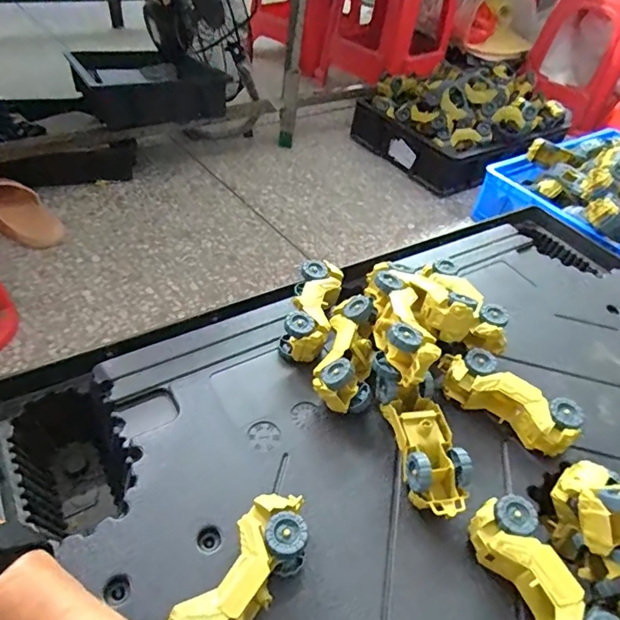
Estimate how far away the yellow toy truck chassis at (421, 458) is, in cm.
53.2
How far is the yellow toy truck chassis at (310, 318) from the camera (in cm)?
67.9
